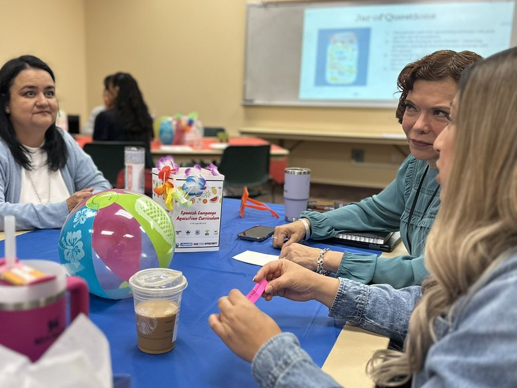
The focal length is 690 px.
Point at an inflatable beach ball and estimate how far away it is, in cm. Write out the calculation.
Location: (115, 240)
Opposite edges: (62, 263), (170, 217)
Apparent size = √((170 - 62)² + (263 - 217)²) = 117 px
Actual size ≈ 22.2 cm
Distance from the camera = focal length · actual size / apparent size = 690 · 22.2 / 117 = 130.9 cm
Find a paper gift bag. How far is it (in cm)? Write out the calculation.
Location: (191, 203)
Opposite edges: (171, 160), (209, 249)
Apparent size = √((209 - 171)² + (249 - 160)²) = 97 px
Actual size ≈ 23.6 cm
Distance from the camera = focal length · actual size / apparent size = 690 · 23.6 / 97 = 167.9 cm
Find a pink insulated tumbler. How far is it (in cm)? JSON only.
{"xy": [28, 308], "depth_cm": 79.7}
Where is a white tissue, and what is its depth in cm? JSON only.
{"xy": [48, 374], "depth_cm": 70.2}
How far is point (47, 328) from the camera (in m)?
0.813
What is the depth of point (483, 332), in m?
0.780
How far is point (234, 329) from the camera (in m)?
1.023
